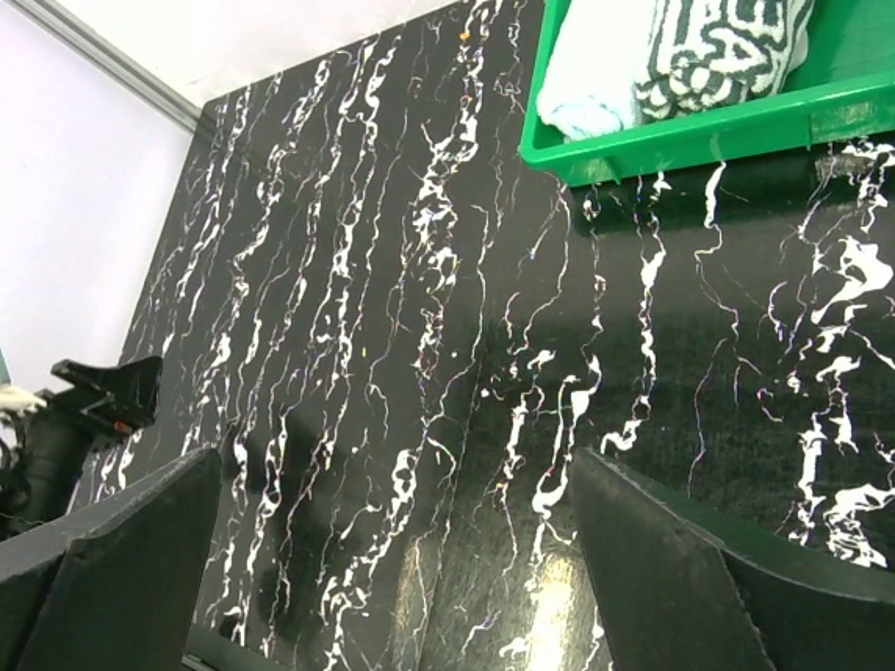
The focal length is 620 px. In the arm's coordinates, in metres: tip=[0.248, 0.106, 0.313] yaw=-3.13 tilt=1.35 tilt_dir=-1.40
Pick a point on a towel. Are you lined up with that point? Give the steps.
Towel: at (723, 53)
Where the gripper would land, going straight down: (681, 577)
Offset right in the picture ≈ 0.101 m
Offset up in the picture ≈ 0.291 m
Picture right, in the arm's axes = (cos(yaw), sin(yaw)) = (cos(-3.13), sin(-3.13)) = (-1.000, -0.012)
Picture up, in the arm's axes = (-sin(yaw), cos(yaw)) = (0.012, -1.000)
Move = offset right × picture right + offset up × picture up = 0.101 × (-1.000, -0.012) + 0.291 × (0.012, -1.000) = (-0.098, -0.292) m
Target = tip + move = (0.248, 0.106) + (-0.098, -0.292) = (0.150, -0.186) m
Length of the move = √((-0.098)² + (-0.292)²) = 0.308 m
Lined up (within 0.02 m)? 0.308 ≥ 0.02, so no
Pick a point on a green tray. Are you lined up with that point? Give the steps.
Green tray: at (841, 94)
Where the gripper would land, going straight down: (681, 577)
Offset right in the picture ≈ 0.149 m
Offset up in the picture ≈ 0.246 m
Picture right, in the arm's axes = (cos(yaw), sin(yaw)) = (cos(-3.13), sin(-3.13)) = (-1.000, -0.012)
Picture up, in the arm's axes = (-sin(yaw), cos(yaw)) = (0.012, -1.000)
Move = offset right × picture right + offset up × picture up = 0.149 × (-1.000, -0.012) + 0.246 × (0.012, -1.000) = (-0.146, -0.248) m
Target = tip + move = (0.248, 0.106) + (-0.146, -0.248) = (0.102, -0.142) m
Length of the move = √((-0.146)² + (-0.248)²) = 0.288 m
Lined up (within 0.02 m)? 0.288 ≥ 0.02, so no
